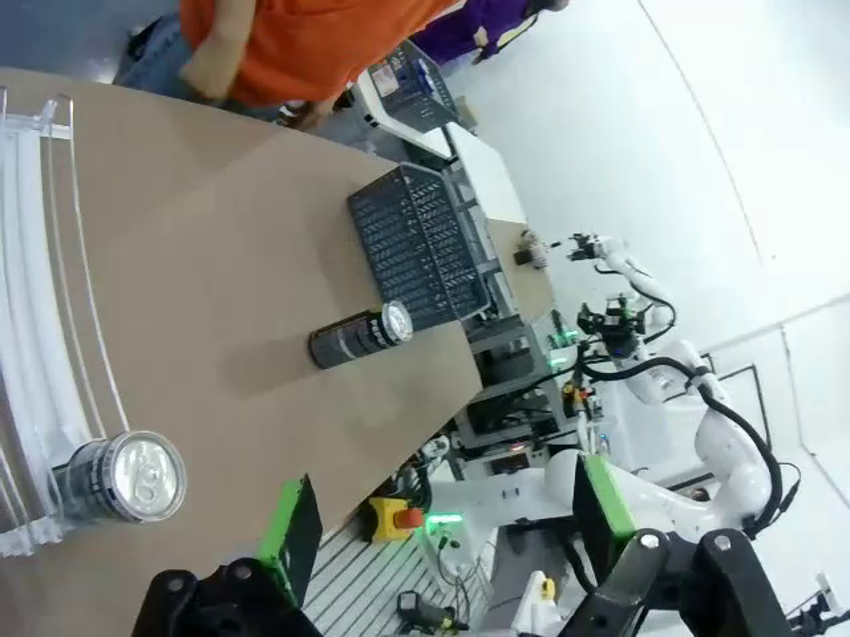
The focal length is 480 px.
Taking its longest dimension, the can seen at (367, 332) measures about 0.147 m.
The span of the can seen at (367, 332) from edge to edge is 0.053 m.
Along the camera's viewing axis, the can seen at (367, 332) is 0.595 m out.
